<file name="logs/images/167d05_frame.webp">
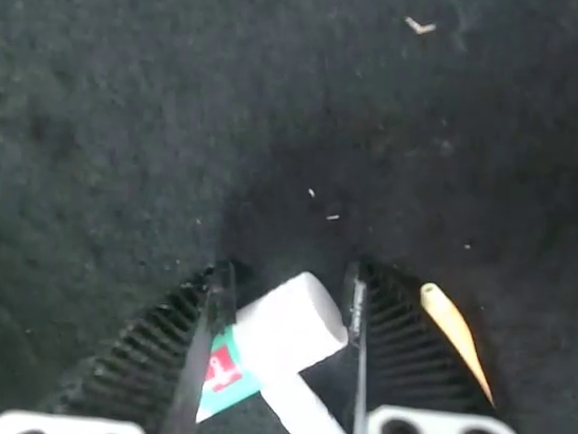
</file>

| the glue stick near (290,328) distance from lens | 12 cm |
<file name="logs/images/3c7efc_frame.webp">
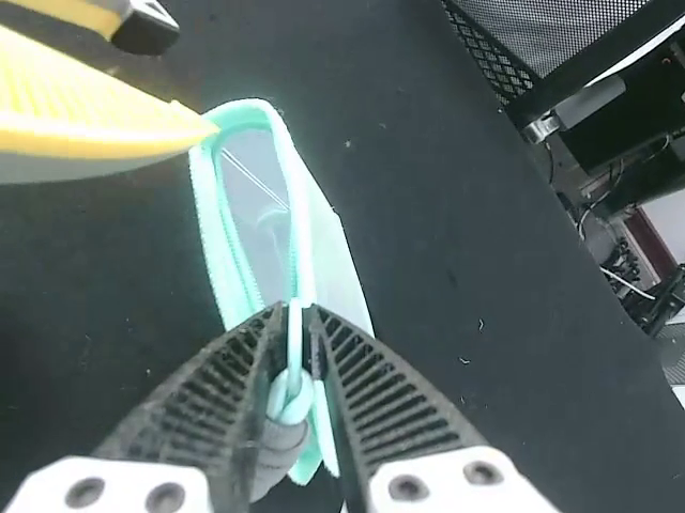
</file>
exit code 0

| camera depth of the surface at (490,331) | 38 cm |
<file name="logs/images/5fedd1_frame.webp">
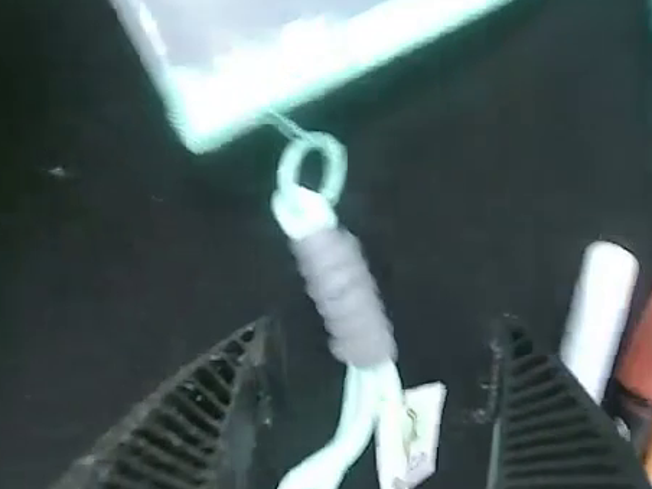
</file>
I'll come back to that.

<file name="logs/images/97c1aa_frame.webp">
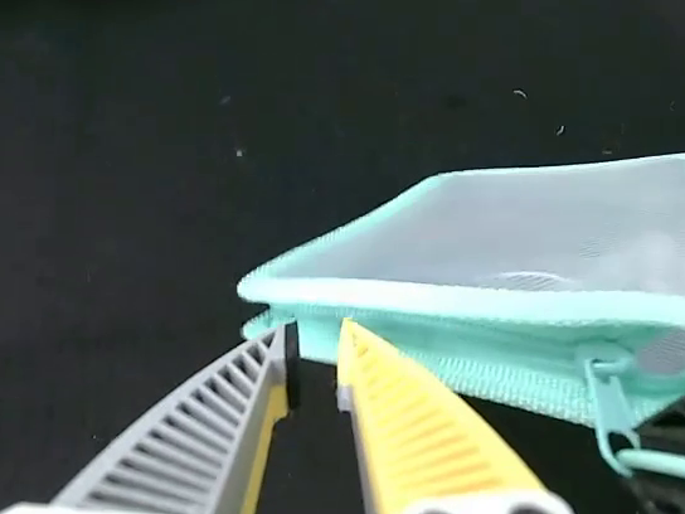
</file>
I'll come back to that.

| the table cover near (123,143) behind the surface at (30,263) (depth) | 5 cm |
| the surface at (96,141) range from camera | 36 cm |
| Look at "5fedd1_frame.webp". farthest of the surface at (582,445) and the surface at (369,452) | the surface at (369,452) |
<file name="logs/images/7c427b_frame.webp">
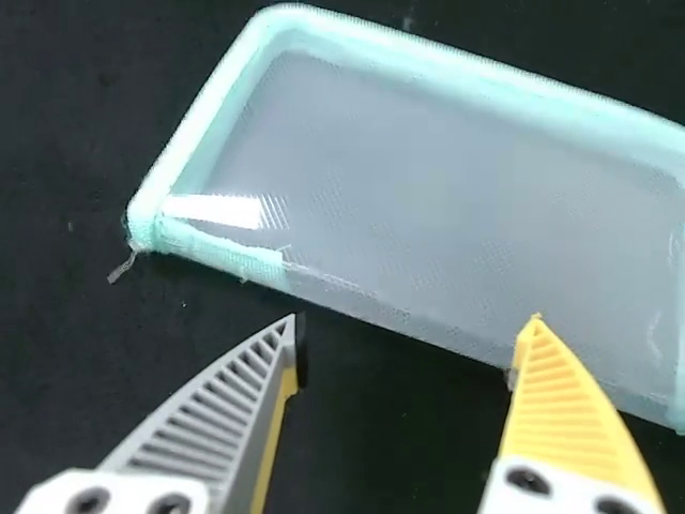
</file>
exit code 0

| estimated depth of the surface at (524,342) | 12 cm |
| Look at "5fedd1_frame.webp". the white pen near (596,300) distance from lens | 18 cm |
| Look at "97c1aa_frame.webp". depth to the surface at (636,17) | 45 cm |
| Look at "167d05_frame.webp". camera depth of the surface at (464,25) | 9 cm |
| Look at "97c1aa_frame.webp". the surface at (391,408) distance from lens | 10 cm |
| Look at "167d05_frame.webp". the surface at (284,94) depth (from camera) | 10 cm |
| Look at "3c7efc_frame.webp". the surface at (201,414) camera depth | 9 cm |
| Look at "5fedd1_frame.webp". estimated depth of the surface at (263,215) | 17 cm |
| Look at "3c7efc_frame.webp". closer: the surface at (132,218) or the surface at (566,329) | the surface at (132,218) |
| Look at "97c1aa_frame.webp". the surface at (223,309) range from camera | 30 cm |
